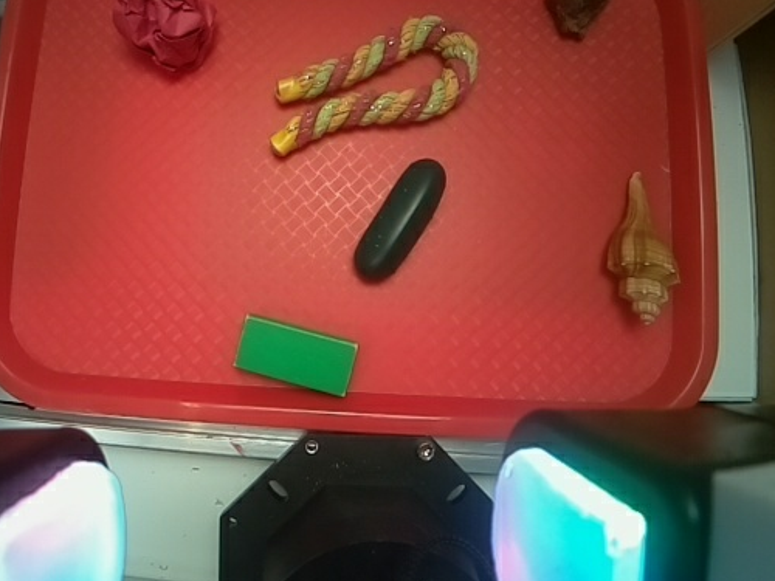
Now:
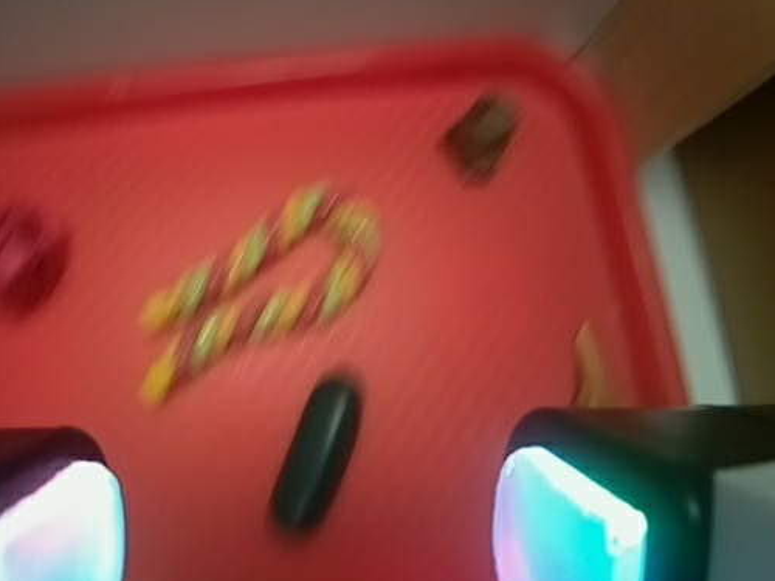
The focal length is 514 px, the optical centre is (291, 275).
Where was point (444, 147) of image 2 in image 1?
[546, 4]
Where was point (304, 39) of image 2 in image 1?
out of view
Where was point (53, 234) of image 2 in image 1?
[211, 16]
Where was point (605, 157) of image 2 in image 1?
[680, 37]
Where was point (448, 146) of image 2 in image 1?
[550, 3]
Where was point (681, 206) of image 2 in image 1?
[736, 98]
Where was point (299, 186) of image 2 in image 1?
[417, 15]
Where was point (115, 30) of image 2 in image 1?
out of view
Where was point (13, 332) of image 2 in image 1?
[167, 88]
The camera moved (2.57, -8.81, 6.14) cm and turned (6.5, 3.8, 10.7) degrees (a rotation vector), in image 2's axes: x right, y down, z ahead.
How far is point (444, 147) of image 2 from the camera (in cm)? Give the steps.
In image 1: (546, 4)
Lens distortion: too large to triangulate
Depth by eye ≈ 27.1 cm
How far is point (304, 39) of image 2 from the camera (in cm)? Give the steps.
In image 1: out of view, so can't triangulate
Depth by eye ≈ 27.0 cm
